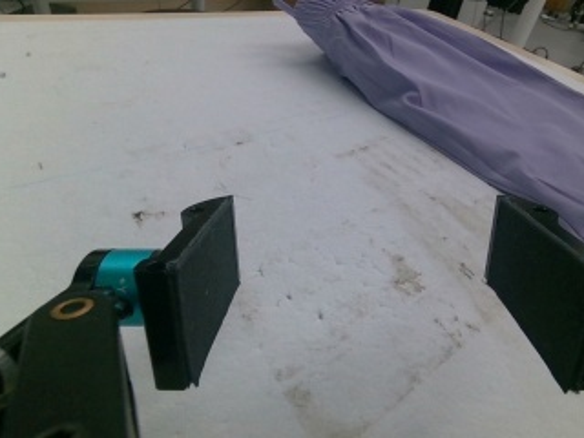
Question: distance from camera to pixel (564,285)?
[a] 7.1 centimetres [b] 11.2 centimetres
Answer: [a]

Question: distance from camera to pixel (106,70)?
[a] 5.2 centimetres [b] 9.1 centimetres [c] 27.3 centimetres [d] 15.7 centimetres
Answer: [c]

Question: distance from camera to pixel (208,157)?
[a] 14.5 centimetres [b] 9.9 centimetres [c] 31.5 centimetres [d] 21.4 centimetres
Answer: [d]

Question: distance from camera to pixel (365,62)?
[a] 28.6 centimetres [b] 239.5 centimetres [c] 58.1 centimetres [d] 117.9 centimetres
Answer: [a]

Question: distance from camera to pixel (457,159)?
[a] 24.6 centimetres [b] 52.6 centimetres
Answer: [a]

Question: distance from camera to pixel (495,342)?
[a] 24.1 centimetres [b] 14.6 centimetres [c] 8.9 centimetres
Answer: [b]

